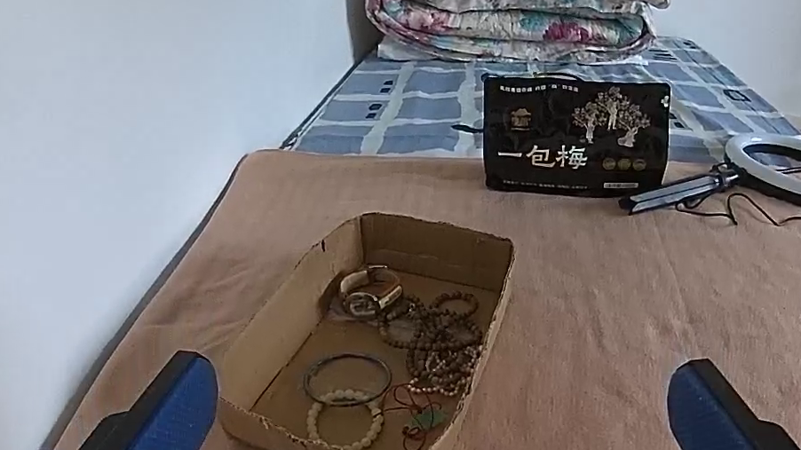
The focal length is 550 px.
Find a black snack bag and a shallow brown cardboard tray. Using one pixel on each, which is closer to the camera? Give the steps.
Black snack bag: pixel (556, 134), depth ≈ 66.5 cm
Shallow brown cardboard tray: pixel (265, 403), depth ≈ 39.9 cm
Compare the depths: 39.9 < 66.5
Closer to the camera: shallow brown cardboard tray
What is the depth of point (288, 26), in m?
0.913
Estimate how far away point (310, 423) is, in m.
0.376
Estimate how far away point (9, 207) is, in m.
0.336
